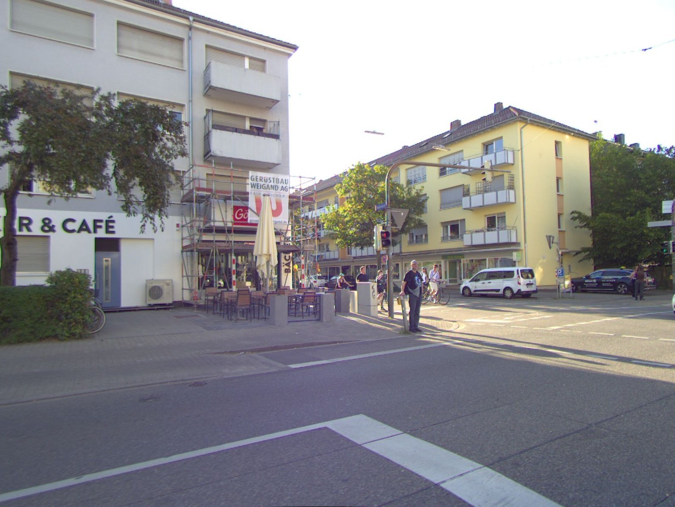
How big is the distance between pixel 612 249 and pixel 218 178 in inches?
1094

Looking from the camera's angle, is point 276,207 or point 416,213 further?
point 416,213

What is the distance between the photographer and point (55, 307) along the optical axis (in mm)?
9065

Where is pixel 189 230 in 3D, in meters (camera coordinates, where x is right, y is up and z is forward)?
(-6.35, 0.93, 17.49)

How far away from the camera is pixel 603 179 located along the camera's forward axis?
1180 inches

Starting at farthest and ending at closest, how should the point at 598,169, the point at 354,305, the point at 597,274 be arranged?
the point at 598,169 > the point at 597,274 > the point at 354,305

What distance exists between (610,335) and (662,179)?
25.1 metres

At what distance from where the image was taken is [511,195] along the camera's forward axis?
3080 centimetres

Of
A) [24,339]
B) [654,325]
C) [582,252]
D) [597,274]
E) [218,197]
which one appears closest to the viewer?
[24,339]

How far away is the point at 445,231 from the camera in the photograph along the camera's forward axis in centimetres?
3641

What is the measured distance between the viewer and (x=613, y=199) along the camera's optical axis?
30.2 m

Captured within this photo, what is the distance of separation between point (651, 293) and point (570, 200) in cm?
1280

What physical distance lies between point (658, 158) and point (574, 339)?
1100 inches

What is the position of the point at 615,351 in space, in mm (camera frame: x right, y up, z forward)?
(4722, -1598, 7252)

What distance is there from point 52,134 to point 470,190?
30385mm

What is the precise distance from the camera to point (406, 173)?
40704mm

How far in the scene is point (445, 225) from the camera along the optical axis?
36483mm

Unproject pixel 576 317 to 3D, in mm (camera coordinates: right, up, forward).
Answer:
(6946, -1788, 12385)

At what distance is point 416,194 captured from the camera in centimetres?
3356

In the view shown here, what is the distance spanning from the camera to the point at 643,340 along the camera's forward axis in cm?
833

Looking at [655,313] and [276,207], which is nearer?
[655,313]

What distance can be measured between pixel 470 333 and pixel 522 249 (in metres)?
23.1

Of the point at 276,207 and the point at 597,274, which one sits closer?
the point at 276,207
